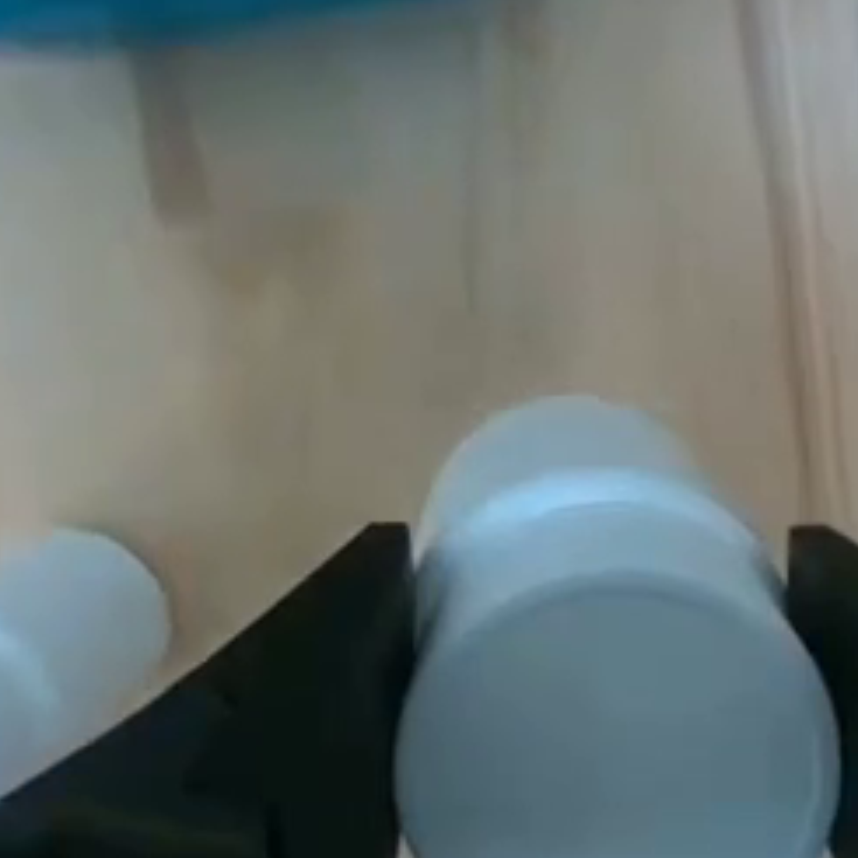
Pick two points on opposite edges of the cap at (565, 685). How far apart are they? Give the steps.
Real span: about 3.2 cm
Edges: (418, 672), (833, 710)
Span in the image = sqrt((833 - 418)^2 + (710 - 672)^2) = 417 px
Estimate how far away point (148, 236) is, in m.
0.223
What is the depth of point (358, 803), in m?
0.080
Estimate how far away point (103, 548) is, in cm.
22.8
